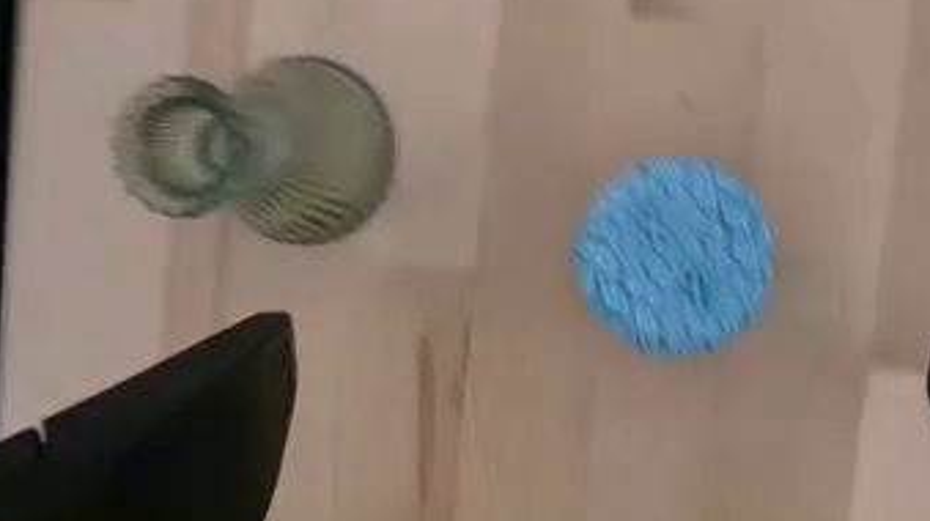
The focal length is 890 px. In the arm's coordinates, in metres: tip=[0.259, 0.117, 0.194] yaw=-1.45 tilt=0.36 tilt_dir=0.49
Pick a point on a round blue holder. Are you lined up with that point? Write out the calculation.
Round blue holder: pixel (673, 253)
Where the gripper would land: (647, 255)
Error right in the picture ≈ 0.008 m
Error up in the picture ≈ 0.001 m
Picture right, in the arm's axes = (cos(yaw), sin(yaw)) = (cos(-1.45), sin(-1.45)) = (0.121, -0.993)
Picture up, in the arm's axes = (-sin(yaw), cos(yaw)) = (0.993, 0.121)
Move = error right × picture right + error up × picture up = 0.008 × (0.121, -0.993) + 0.001 × (0.993, 0.121) = (0.002, -0.008) m
Target = tip + move = (0.259, 0.117) + (0.002, -0.008) = (0.261, 0.109) m
Length of the move = √(0.002² + (-0.008)²) = 0.008 m
Lined up (within 0.02 m)? 0.008 < 0.02, so yes
